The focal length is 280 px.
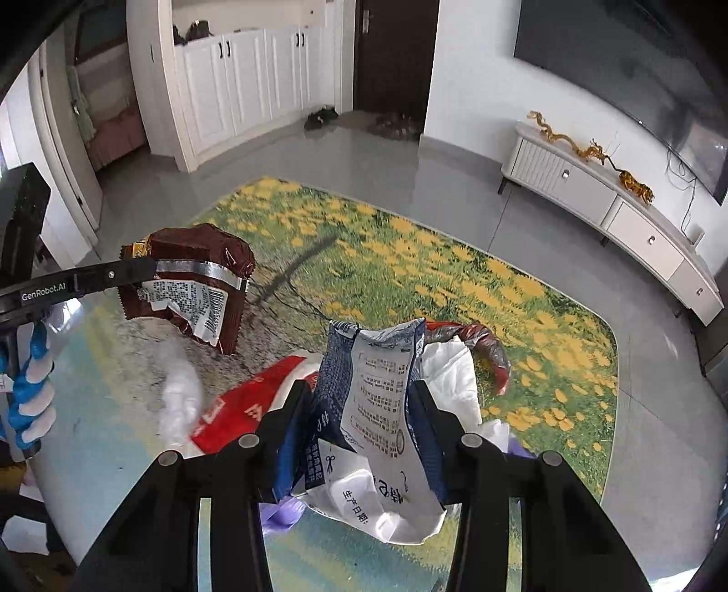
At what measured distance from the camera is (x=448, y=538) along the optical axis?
0.144 meters

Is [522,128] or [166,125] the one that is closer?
[522,128]

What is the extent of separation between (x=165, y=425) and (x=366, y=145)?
1885 mm

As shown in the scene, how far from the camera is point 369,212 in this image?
1.151 ft

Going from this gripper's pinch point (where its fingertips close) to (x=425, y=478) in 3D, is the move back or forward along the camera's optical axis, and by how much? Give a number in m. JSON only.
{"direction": "back", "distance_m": 0.048}

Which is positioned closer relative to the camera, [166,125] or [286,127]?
[166,125]

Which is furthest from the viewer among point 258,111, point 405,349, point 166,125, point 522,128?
point 258,111

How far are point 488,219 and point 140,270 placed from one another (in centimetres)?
131.1

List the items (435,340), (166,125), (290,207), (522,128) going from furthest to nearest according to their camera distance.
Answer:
(166,125)
(522,128)
(290,207)
(435,340)

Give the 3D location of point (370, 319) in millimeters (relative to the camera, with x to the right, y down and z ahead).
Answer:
(10, 2, 251)

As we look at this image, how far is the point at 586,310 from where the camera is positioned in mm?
268

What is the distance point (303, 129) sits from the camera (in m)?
1.843

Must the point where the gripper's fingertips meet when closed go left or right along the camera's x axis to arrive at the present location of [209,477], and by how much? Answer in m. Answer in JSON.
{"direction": "left", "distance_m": 0.045}

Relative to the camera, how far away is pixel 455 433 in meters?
0.082

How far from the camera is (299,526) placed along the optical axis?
0.492ft

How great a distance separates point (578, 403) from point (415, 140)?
1986 mm

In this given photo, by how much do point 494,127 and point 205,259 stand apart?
1778mm

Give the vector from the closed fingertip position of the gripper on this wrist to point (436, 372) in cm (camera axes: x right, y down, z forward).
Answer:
(5.7, 0.5, 7.5)

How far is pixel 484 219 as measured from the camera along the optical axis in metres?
1.143

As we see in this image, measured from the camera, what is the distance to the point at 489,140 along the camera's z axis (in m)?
1.334

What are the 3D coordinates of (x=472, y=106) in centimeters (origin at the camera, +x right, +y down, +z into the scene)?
(67.6, -126.3, 122.8)

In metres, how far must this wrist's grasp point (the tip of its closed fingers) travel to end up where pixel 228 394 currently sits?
0.110

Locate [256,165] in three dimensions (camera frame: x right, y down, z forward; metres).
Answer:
(-0.627, -0.927, 1.444)

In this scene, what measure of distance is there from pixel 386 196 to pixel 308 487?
1.283 metres

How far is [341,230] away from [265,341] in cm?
16.6

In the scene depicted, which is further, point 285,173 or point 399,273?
point 285,173

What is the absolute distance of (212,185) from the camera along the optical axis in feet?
4.309
